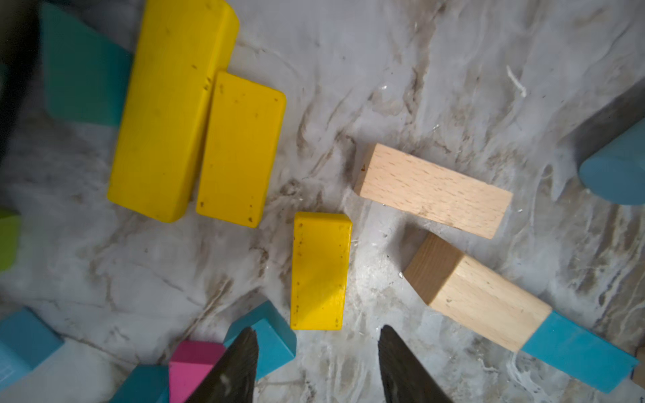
How long is the yellow building block at x=321, y=230 in reality? Answer: 0.060 metres.
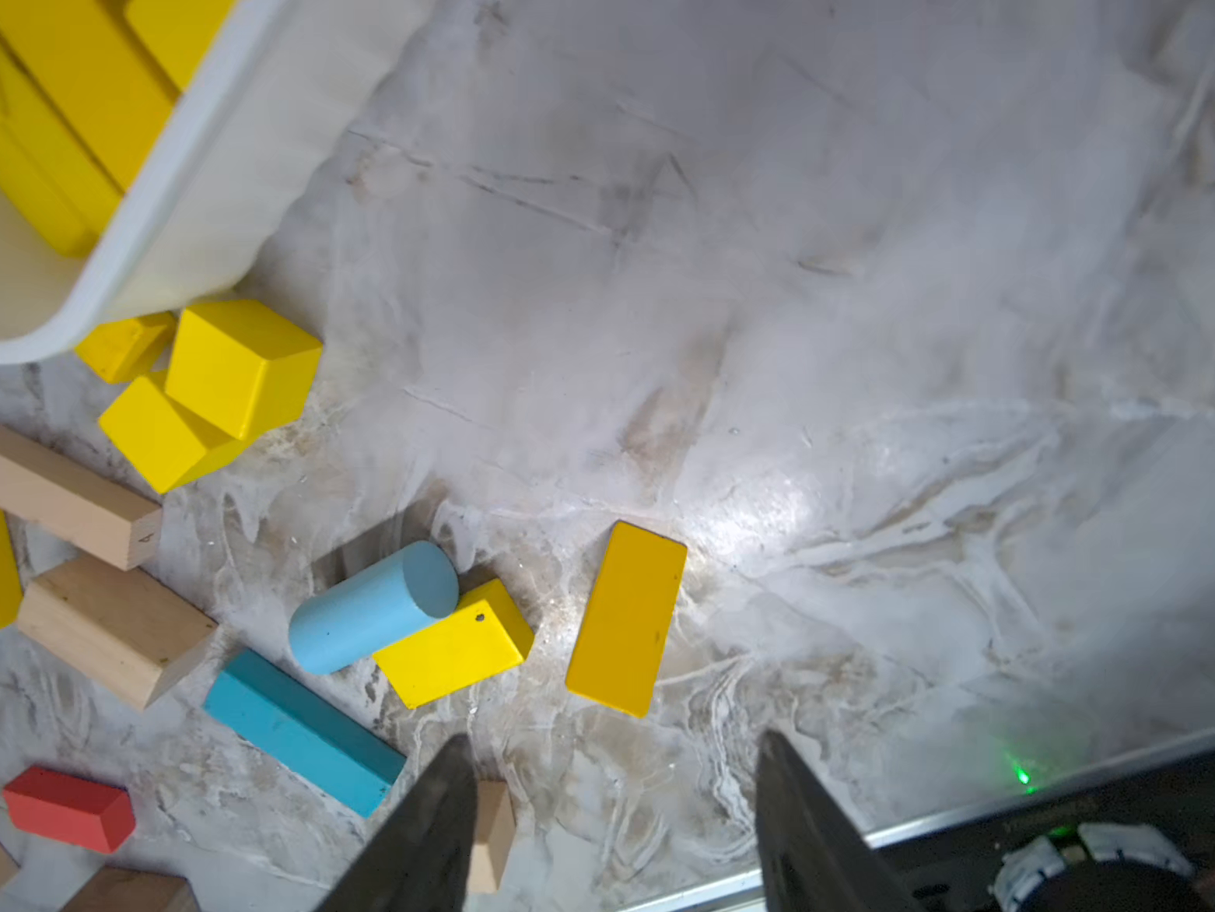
How long is the teal block at x=257, y=702 in reality? Answer: 0.089 metres.
